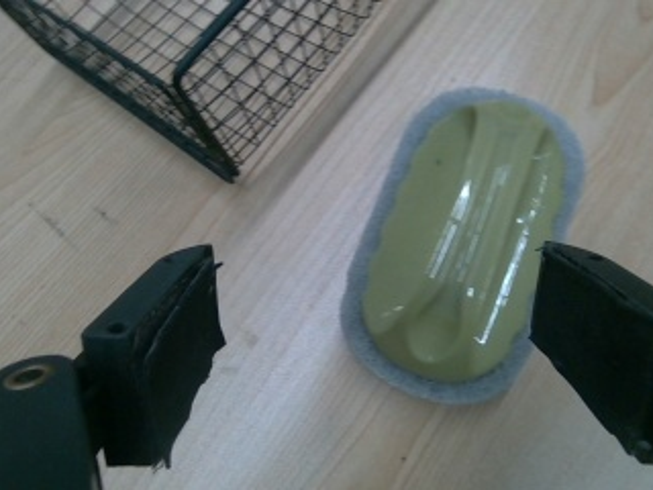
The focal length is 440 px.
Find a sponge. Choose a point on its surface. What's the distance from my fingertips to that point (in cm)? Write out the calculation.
Where the fingertips would meet: at (368, 274), depth ≈ 11.4 cm
Sponge: at (478, 194), depth ≈ 17.6 cm
Forward = object depth − fingertip depth = 17.6 − 11.4 = 6.2 cm
Right of the fingertips ≈ 4.9 cm
Down from the fingertips ≈ -2.7 cm
Distance = √(forward² + right² + down²) = √(6.2² + 4.9² + (-2.7)²) = 8.4 cm
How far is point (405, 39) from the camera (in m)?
0.24
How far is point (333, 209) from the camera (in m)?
0.22
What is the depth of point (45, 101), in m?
0.25
